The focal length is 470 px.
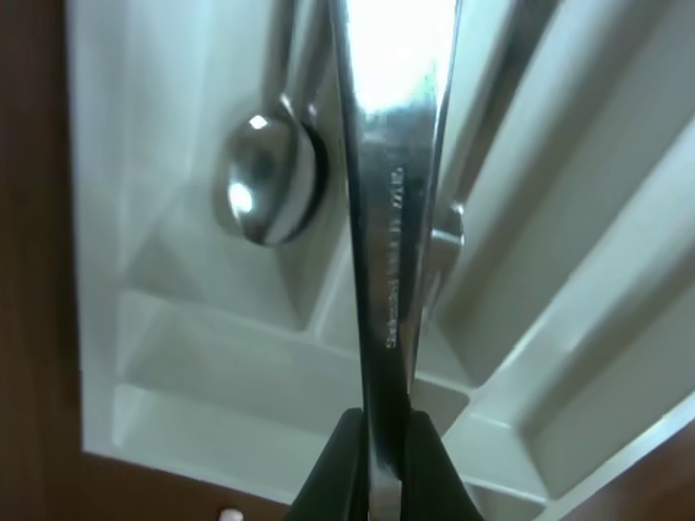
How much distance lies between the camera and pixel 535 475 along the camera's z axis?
1.049ft

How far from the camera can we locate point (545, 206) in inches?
9.18

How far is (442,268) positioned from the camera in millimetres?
269

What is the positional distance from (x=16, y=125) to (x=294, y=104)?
15.0 centimetres

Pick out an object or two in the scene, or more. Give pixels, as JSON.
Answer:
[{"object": "steel utensil", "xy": [387, 217]}]

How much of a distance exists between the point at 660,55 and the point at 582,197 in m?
0.06

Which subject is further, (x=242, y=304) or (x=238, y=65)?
(x=242, y=304)

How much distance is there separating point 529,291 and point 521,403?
12.7cm

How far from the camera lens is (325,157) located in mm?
231

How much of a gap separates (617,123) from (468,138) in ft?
0.21

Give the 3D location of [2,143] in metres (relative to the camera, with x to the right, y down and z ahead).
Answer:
(-0.184, -0.062, 0.264)

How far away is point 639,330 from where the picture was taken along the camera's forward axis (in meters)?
0.27

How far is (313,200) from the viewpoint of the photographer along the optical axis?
0.23 m

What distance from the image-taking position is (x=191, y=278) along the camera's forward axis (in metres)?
0.26

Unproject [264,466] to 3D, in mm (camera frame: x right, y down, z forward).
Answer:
(-62, 155, 359)

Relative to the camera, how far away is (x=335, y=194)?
23.7 cm

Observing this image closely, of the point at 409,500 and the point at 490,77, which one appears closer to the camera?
the point at 409,500

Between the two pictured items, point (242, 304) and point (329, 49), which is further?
point (242, 304)
